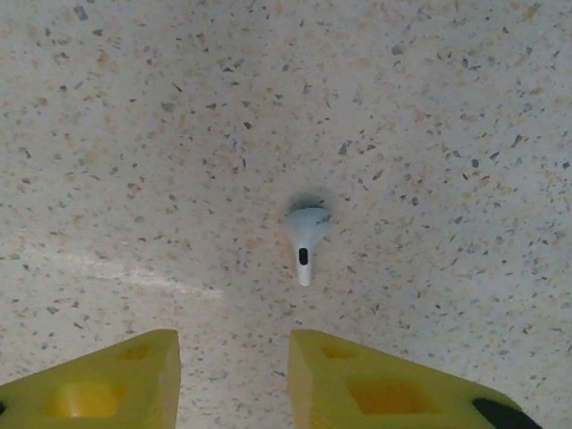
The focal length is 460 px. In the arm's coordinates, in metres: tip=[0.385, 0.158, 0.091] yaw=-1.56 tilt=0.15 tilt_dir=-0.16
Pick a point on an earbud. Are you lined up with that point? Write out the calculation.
Earbud: at (305, 238)
Where the gripper would land: (225, 207)
Gap right in the picture ≈ 0.028 m
Gap up in the picture ≈ -0.009 m
Picture right, in the arm's axes = (cos(yaw), sin(yaw)) = (cos(-1.56), sin(-1.56)) = (0.011, -1.000)
Picture up, in the arm's axes = (-sin(yaw), cos(yaw)) = (1.000, 0.011)
Move = gap right * picture right + gap up * picture up = 0.028 * (0.011, -1.000) + (-0.009) * (1.000, 0.011) = (-0.009, -0.028) m
Goal = tip + move = (0.385, 0.158) + (-0.009, -0.028) = (0.376, 0.130) m
Length of the move = sqrt((-0.009)^2 + (-0.028)^2) = 0.029 m
Lined up (within 0.02 m)? 0.029 >= 0.02, so no
